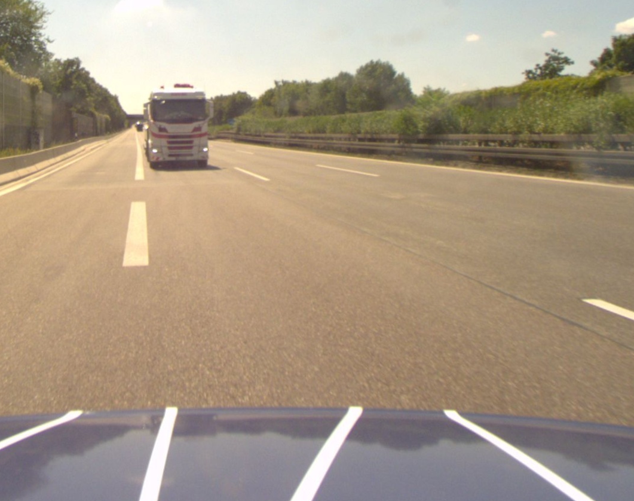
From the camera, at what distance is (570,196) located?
13126 mm

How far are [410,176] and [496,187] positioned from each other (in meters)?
3.47

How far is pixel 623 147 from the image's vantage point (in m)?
17.0

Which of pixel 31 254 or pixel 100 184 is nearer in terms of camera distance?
pixel 31 254

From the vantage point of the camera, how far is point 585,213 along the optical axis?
11.0 m

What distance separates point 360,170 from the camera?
2047cm

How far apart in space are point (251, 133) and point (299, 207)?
4580 cm

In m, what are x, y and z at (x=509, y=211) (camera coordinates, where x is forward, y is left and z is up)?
(11.26, -3.29, 0.81)

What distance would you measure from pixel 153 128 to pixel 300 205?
11889 mm

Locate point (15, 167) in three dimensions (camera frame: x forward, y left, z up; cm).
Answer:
(1728, 1065, 267)

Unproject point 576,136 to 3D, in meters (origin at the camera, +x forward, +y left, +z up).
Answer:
(17.05, -6.81, 3.29)

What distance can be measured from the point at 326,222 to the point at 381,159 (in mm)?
17492

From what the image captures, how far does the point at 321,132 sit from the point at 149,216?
2750cm

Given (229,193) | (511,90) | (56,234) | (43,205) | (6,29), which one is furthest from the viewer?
(511,90)

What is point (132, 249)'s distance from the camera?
7.61 metres

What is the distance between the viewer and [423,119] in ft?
79.5

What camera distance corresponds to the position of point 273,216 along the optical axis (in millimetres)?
10430

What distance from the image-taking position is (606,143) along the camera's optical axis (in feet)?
52.0

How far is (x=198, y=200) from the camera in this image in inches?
496

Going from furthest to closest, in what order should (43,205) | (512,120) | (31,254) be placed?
(512,120), (43,205), (31,254)

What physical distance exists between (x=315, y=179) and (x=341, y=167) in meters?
4.94

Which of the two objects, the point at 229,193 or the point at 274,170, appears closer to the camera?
the point at 229,193

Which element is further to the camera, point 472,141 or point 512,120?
point 472,141
